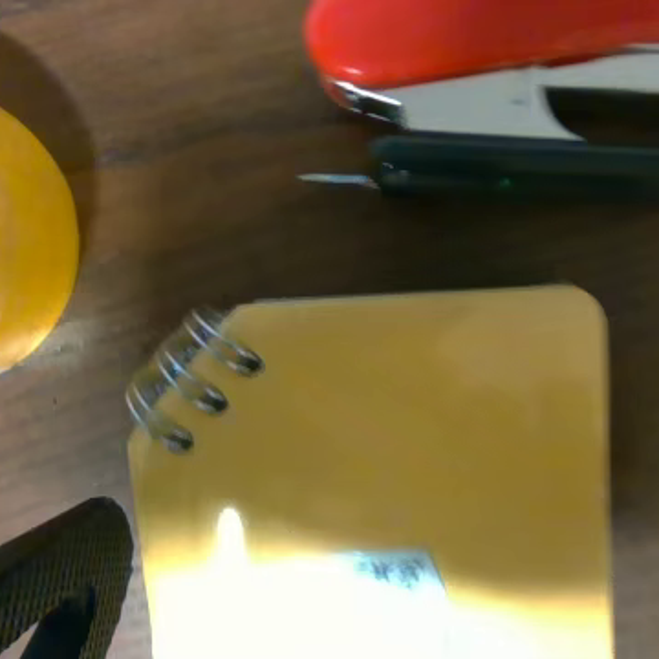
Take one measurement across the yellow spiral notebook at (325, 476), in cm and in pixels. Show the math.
Physical size ≈ 7.8 cm
Edge pixels: (135, 480), (607, 471)
Size in the image = √((607 − 135)² + (480 − 471)²) = 472 px
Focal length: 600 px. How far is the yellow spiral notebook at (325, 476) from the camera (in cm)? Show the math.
Depth = focal length × physical size / size in the image = 600 × 7.8 / 472 = 9.9 cm
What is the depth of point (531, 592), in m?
0.100
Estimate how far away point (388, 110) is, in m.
0.090
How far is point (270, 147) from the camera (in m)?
0.106
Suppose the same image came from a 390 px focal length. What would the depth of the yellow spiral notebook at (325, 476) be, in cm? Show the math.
Depth = focal length × physical size / size in the image = 390 × 7.8 / 472 = 6.4 cm
